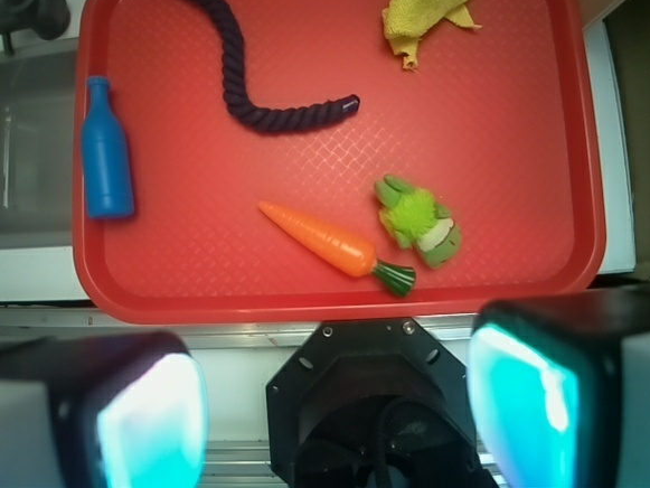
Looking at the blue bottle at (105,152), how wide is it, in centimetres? 3.1
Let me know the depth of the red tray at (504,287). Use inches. 11.3
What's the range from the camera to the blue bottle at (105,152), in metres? 0.265
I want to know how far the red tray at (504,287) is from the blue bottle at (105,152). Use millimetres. 321
